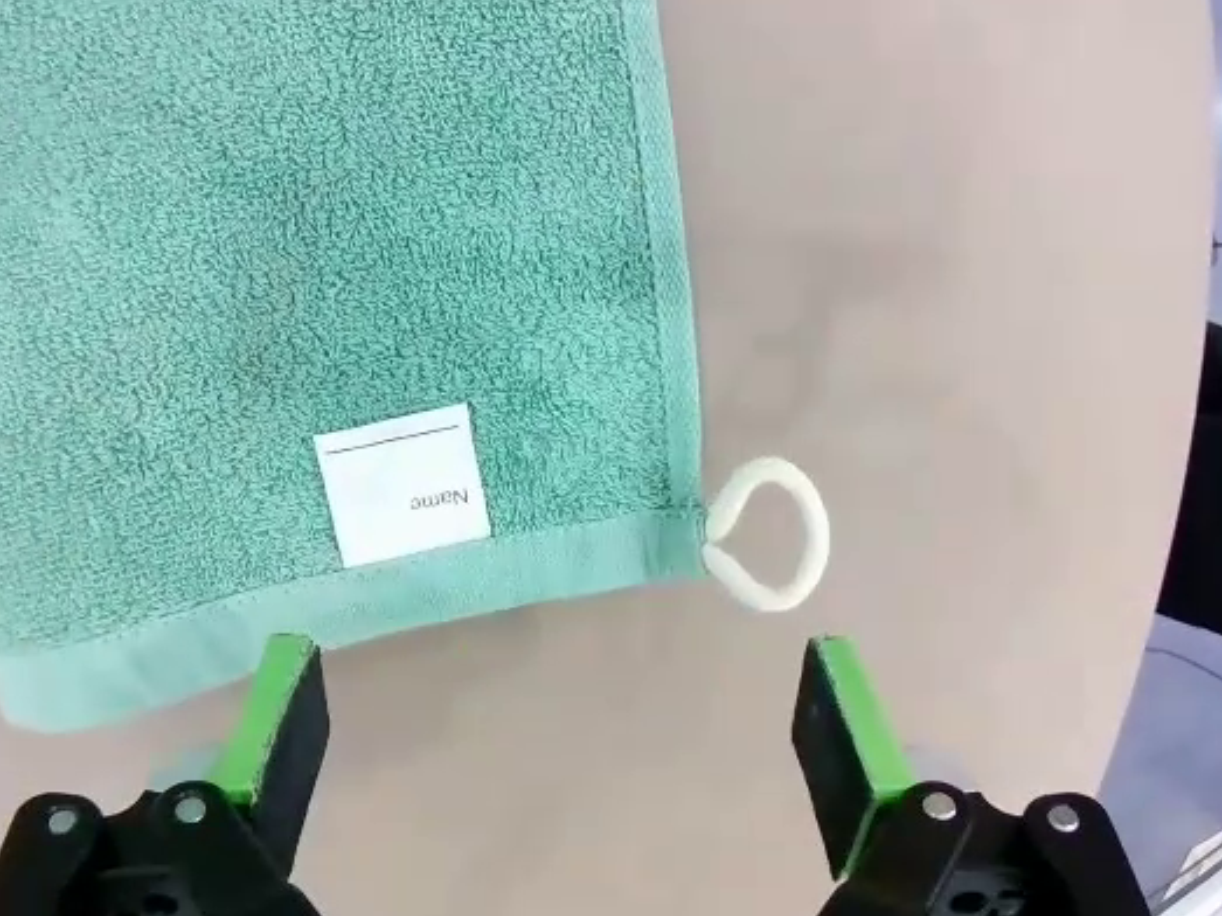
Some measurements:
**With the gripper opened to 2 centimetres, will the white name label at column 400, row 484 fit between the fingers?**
No.

